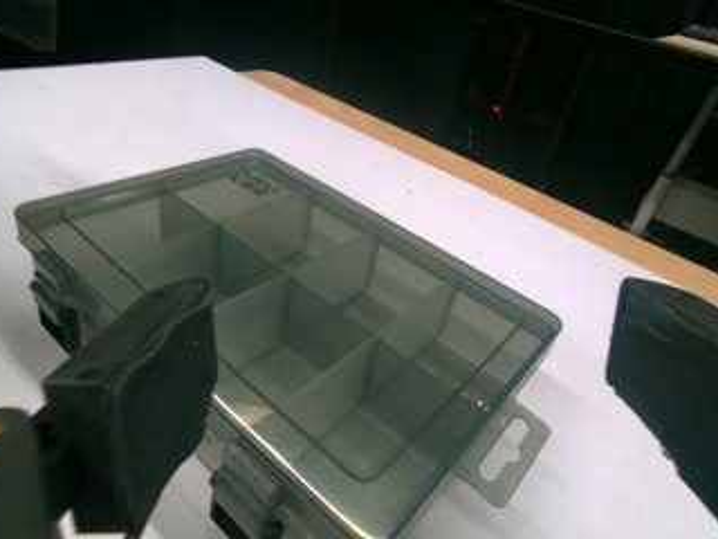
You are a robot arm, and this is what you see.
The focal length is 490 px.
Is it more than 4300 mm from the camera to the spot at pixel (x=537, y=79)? nope
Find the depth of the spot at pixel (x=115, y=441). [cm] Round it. 6 cm
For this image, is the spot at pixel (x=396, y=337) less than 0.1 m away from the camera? nope
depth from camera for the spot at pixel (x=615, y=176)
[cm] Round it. 174 cm
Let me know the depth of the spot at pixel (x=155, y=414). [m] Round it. 0.07 m
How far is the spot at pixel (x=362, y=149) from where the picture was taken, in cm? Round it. 44 cm
